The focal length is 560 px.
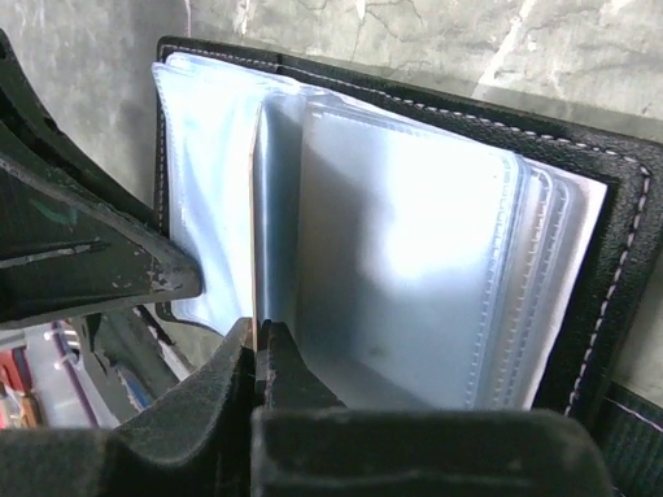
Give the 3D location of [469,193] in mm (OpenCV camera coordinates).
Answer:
(25, -10, 107)

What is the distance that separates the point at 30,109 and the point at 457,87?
16.3cm

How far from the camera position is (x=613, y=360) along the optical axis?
0.311ft

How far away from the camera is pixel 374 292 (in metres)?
0.133

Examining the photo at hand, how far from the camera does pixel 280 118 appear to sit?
0.466 ft

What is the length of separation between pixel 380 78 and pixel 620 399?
78 mm

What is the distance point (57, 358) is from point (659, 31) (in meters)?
0.521

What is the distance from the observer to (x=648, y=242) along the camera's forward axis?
86mm

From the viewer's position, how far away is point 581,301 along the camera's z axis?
0.313ft

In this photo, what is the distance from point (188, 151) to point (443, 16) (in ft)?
0.312

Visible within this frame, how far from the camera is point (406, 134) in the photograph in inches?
4.53

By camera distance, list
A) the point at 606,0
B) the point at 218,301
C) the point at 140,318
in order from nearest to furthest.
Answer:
the point at 606,0, the point at 218,301, the point at 140,318

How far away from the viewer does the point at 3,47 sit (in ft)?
0.661

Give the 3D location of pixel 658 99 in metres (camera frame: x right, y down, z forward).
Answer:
(0.047, -0.021, 0.085)

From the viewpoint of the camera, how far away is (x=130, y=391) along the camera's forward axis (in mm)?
332

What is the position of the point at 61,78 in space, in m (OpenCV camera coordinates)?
(-0.161, -0.101, 0.324)

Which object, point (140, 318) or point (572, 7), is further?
point (140, 318)

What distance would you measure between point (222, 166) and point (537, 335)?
0.103m

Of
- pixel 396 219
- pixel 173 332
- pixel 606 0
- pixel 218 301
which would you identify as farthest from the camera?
pixel 173 332

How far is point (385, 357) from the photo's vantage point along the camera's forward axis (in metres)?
0.135

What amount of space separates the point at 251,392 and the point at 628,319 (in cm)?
6.3

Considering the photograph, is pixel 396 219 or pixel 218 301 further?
pixel 218 301

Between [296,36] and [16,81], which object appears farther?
[16,81]
